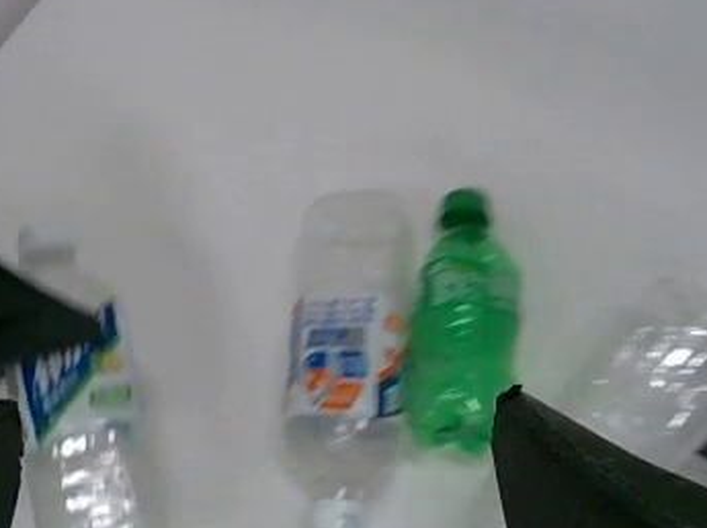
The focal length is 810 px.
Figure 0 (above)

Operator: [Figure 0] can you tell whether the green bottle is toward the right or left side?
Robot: right
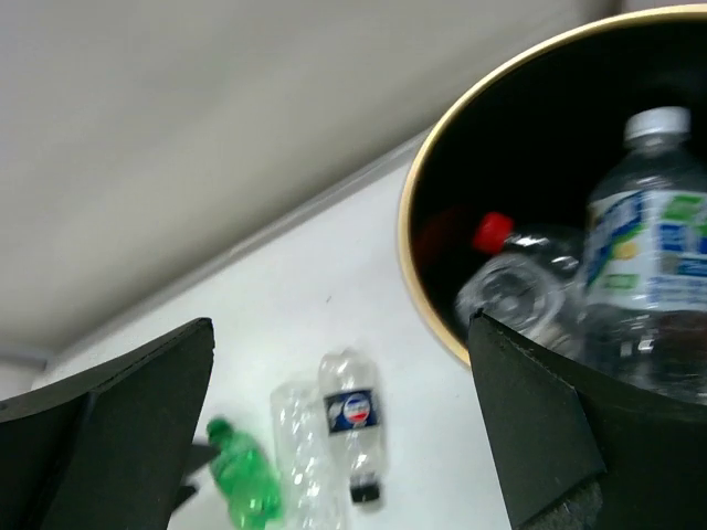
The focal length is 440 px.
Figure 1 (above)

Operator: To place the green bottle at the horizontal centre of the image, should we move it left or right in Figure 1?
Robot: right
